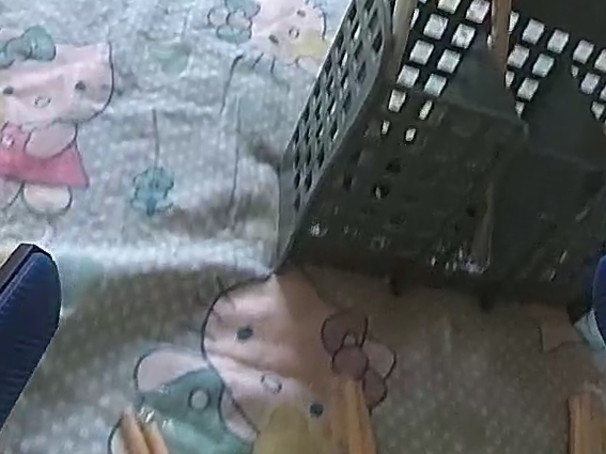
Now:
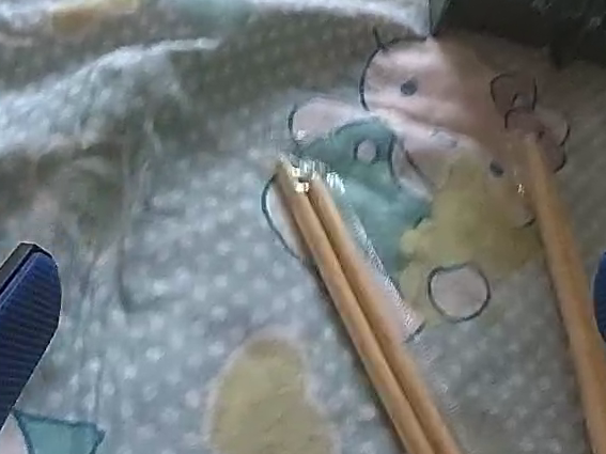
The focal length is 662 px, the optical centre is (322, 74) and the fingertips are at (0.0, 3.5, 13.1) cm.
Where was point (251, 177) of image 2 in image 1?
[101, 423]
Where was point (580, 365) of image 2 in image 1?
out of view
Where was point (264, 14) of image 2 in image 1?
[114, 278]
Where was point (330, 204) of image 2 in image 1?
[163, 447]
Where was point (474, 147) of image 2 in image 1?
[297, 391]
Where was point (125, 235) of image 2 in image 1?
out of view
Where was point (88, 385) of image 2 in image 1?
out of view
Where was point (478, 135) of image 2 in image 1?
[303, 377]
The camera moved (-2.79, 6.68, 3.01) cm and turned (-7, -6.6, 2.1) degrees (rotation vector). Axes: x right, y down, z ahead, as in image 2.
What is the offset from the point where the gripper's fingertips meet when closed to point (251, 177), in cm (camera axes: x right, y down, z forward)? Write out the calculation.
In image 1: (101, 423)
Lens distortion: too large to triangulate
Estimated depth ≈ 17.9 cm
Right of the camera = (x − centre x) × depth / focal length = (251 − 322) × 17.9 / 662 = -1.9 cm
Down from the camera = (y − centre y) × depth / focal length = (177 − 74) × 17.9 / 662 = 2.8 cm
Offset = (right, down, depth) − fingertips = (-1.9, 2.8, 17.9) − (0.0, 3.5, 13.1) = (-1.9, -0.7, 4.8) cm
Would closing now pinch that exact spot? no
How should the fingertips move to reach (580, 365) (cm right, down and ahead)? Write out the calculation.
In image 1: out of view, so can't triangulate
Estimated depth ≈ 16.2 cm
Right of the camera ≈ 7.2 cm
Down from the camera ≈ 8.2 cm
Offset = (right, down, depth) − fingertips = (7.2, 8.2, 16.2) − (0.0, 3.5, 13.1) = (7.2, 4.7, 3.1) cm
Would closing now pinch that exact spot? no
